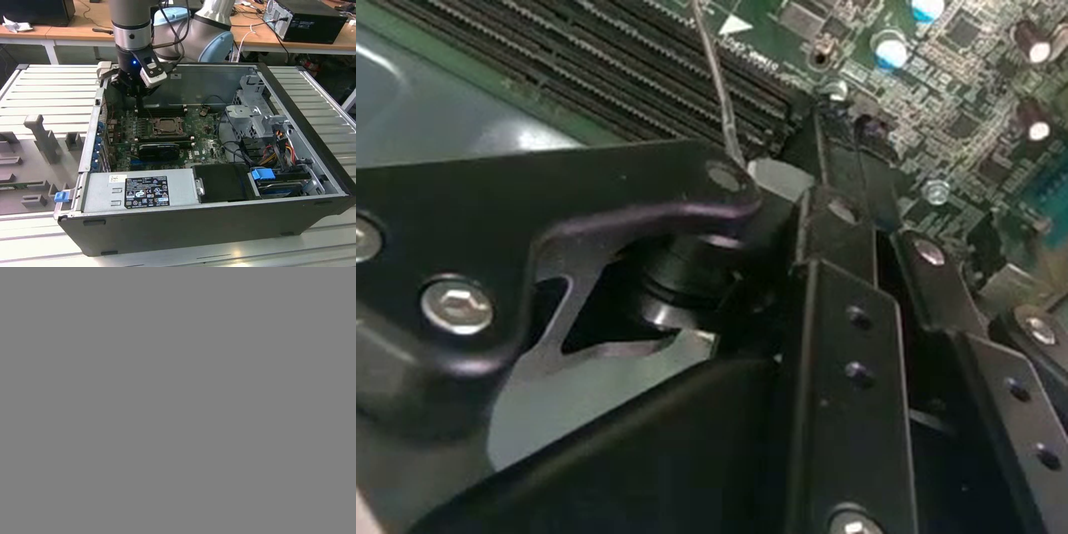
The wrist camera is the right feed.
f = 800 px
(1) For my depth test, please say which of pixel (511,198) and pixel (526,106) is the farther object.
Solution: Pixel (526,106), I'd say.
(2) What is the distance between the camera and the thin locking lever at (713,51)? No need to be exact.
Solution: Roughly 20 centimetres.
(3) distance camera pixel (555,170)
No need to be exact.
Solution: Estimated at 9 centimetres.
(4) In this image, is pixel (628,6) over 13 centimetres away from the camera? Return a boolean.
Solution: True
